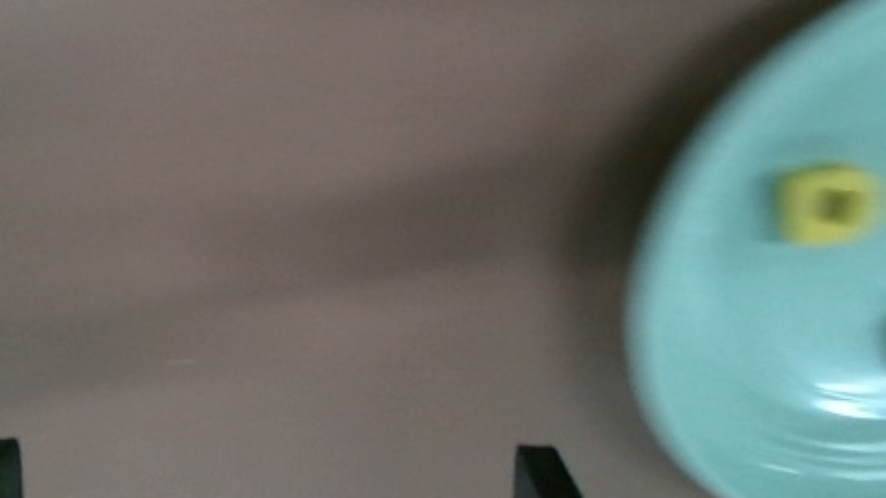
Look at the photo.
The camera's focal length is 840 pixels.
Left of the end effector or right of it, where's the green plate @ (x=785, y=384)? Answer: Right
What's the camera depth reading for the green plate? Round it. Answer: 27cm
